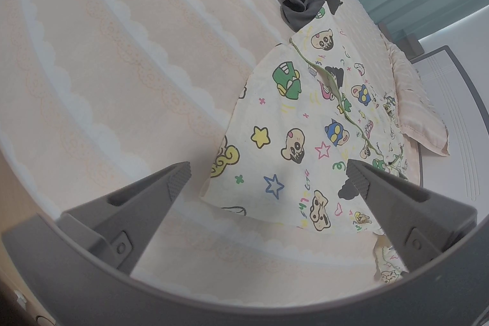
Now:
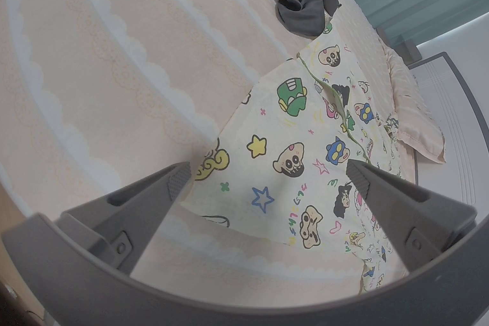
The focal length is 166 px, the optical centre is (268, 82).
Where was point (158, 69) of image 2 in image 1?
[180, 71]
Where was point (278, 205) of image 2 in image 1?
[288, 191]
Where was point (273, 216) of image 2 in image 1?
[285, 202]
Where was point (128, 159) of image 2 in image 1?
[157, 152]
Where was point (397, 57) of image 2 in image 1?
[399, 52]
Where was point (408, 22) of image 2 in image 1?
[410, 16]
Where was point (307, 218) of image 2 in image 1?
[317, 202]
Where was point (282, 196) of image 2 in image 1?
[290, 183]
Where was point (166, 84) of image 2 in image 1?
[188, 83]
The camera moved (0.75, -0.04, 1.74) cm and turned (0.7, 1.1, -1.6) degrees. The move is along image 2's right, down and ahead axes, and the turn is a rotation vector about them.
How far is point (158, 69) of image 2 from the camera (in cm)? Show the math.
In image 1: (180, 71)
Lens distortion: too large to triangulate
Depth: about 11.7 cm
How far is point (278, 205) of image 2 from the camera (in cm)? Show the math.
In image 1: (288, 191)
Lens distortion: too large to triangulate
Depth: about 13.7 cm
